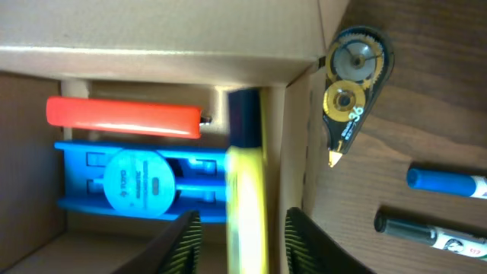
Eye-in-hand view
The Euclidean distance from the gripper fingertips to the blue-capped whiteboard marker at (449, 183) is seventeen centimetres.
